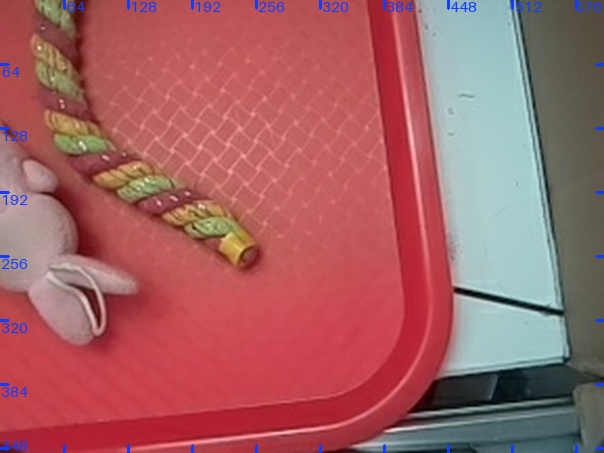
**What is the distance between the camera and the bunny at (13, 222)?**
253 millimetres

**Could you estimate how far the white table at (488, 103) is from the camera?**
294 millimetres

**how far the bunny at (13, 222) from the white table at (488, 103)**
197 millimetres

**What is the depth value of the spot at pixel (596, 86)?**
228 millimetres

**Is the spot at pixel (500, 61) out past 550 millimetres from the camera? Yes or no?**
no

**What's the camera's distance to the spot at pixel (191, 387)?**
284 millimetres

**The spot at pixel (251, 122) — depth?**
294 millimetres

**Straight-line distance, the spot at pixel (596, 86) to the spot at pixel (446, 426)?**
145 millimetres

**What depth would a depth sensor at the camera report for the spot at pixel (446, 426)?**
281 millimetres

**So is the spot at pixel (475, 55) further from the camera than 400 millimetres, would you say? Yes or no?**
no

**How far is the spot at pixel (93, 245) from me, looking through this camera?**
289 millimetres

